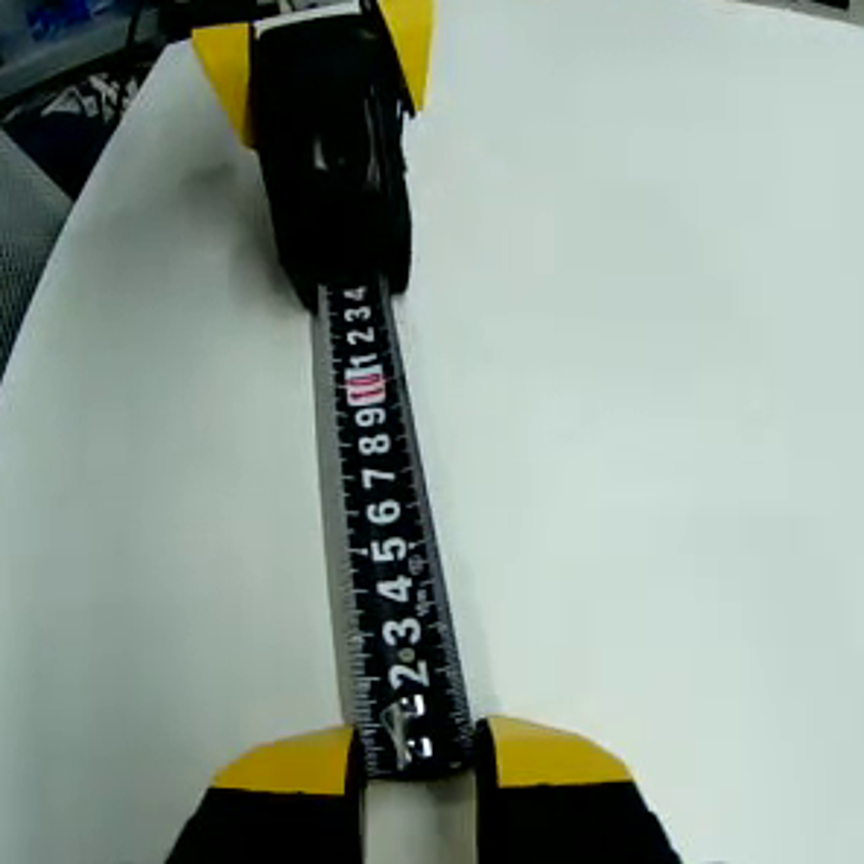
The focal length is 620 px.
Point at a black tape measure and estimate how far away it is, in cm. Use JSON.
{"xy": [410, 713], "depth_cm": 11.9}
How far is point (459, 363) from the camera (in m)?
0.189
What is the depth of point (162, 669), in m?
0.138
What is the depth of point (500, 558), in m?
0.151
